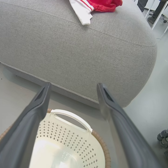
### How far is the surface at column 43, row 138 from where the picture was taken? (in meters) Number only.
0.370

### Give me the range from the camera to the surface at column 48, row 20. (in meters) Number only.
0.292

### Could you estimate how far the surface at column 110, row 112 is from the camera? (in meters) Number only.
0.078

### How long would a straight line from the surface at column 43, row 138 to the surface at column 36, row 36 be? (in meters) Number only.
0.321

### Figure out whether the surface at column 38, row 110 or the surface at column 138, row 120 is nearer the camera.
surface at column 38, row 110

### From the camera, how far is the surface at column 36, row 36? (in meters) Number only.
0.307

